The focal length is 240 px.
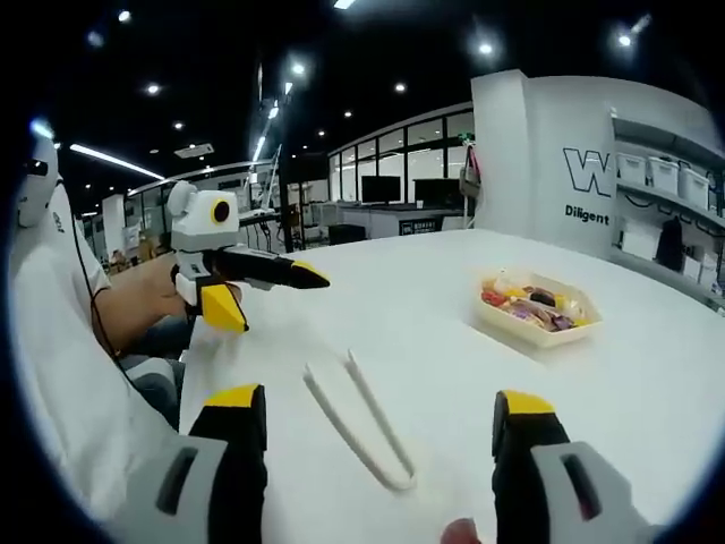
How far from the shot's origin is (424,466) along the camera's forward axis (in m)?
0.12

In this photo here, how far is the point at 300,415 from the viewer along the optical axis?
16.8 centimetres

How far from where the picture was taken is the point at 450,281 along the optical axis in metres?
0.44

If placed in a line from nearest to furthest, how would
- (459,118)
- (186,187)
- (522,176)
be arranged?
(186,187), (522,176), (459,118)

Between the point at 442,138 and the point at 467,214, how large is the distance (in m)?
1.98

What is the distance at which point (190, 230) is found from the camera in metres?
0.18

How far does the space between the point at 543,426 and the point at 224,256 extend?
29.5cm

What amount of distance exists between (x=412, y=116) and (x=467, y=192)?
100.38 inches

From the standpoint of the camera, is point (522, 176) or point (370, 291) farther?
point (522, 176)

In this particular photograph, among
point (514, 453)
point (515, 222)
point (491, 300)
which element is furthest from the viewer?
point (515, 222)

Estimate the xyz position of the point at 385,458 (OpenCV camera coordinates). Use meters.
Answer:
(0.007, 0.120, 0.132)

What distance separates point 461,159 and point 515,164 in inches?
63.09

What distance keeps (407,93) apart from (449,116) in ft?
2.73

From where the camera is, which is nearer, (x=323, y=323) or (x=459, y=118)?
(x=323, y=323)

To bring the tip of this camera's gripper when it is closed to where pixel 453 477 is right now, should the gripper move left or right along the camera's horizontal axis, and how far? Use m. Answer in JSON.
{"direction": "right", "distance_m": 0.040}

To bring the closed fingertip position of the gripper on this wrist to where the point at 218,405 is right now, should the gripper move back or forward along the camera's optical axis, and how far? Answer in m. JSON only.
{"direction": "back", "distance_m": 0.051}

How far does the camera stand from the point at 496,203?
2.28 meters

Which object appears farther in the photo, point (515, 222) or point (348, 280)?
point (515, 222)

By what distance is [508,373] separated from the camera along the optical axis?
0.662 feet

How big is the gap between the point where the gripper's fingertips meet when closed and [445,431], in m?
0.07

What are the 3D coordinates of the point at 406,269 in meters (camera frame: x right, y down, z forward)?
(0.067, -0.032, 0.519)

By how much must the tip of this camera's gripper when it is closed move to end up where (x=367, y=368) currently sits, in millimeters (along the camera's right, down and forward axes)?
(-19, 29, 99)

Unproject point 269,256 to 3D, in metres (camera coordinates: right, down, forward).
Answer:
(-0.114, -0.029, 0.236)

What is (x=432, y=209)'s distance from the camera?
2395 millimetres

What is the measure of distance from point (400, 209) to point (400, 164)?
8.339ft

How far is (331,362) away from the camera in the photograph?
23.5 cm

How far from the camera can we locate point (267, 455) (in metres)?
0.13
